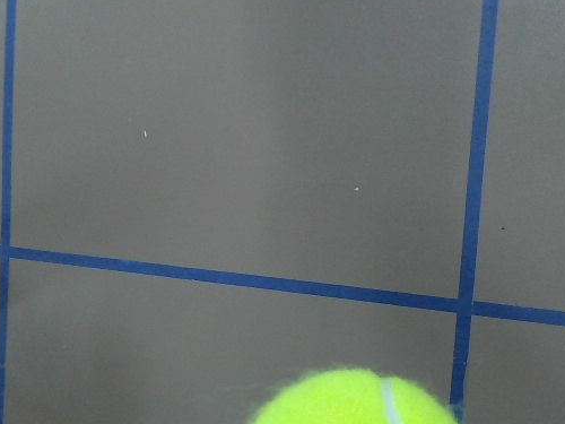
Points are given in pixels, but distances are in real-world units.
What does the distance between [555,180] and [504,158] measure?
3.6 centimetres

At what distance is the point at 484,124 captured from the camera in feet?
1.159

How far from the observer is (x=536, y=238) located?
346 millimetres

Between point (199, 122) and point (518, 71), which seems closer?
point (518, 71)

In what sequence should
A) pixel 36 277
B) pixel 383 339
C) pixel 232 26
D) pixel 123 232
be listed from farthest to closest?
pixel 36 277 > pixel 123 232 > pixel 232 26 > pixel 383 339

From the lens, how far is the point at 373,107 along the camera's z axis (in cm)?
37.6

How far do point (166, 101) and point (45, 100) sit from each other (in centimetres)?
11.7

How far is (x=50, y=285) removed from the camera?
0.467 meters

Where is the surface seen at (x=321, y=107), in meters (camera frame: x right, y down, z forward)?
(0.029, -0.078, 0.388)

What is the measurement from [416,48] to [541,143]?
0.108 metres

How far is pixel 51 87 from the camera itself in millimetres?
459

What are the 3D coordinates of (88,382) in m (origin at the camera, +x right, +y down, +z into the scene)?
(-0.166, 0.147, 0.459)

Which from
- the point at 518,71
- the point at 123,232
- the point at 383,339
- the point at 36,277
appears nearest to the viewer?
the point at 518,71

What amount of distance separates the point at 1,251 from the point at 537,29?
1.553 ft

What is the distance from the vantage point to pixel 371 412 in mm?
164

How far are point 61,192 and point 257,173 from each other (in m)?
0.180

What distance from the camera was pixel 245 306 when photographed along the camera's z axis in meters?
0.412

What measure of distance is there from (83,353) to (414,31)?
0.377 meters

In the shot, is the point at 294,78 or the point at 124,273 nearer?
the point at 294,78

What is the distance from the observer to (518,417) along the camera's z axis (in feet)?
1.161

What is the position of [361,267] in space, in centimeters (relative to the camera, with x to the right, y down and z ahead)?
(5.8, 4.1, 38.3)

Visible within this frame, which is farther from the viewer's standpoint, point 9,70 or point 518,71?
point 9,70

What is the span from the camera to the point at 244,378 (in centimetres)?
41.5
